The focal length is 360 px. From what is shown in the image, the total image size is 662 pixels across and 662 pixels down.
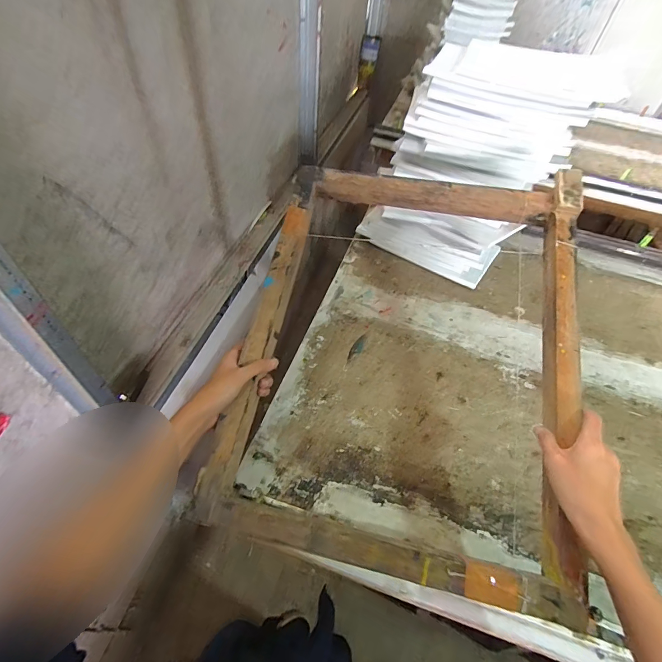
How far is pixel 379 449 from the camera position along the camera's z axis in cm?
54.3

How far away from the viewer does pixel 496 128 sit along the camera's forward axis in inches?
25.30

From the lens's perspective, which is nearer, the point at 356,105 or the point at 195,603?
the point at 195,603

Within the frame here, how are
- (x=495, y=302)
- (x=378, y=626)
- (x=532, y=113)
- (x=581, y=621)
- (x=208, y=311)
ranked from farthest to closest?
1. (x=378, y=626)
2. (x=208, y=311)
3. (x=495, y=302)
4. (x=532, y=113)
5. (x=581, y=621)

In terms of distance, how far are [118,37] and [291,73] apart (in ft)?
2.47

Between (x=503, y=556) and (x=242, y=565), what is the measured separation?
0.96 meters

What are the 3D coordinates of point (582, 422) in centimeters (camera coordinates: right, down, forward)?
(27.1, 9.9, 38.0)

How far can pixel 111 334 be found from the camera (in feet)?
2.25

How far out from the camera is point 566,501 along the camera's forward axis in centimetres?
34.2

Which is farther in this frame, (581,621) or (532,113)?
(532,113)

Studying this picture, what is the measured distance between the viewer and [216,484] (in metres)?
0.40

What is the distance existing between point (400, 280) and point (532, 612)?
60.2 centimetres

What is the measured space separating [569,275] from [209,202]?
2.601 feet

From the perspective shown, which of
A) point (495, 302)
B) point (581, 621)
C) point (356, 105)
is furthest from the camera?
point (356, 105)

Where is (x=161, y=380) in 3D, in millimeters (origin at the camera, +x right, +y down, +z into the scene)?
(-369, 109, 794)

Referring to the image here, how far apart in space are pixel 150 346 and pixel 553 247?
2.594 feet

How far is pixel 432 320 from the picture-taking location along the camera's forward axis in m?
0.73

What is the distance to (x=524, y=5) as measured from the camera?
1786mm

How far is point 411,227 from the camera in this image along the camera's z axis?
31.98 inches

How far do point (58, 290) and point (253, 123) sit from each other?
2.405 ft

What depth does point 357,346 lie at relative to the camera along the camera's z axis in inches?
26.23

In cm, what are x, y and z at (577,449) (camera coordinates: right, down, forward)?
(24.8, 11.9, 35.5)

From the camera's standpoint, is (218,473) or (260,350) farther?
(260,350)
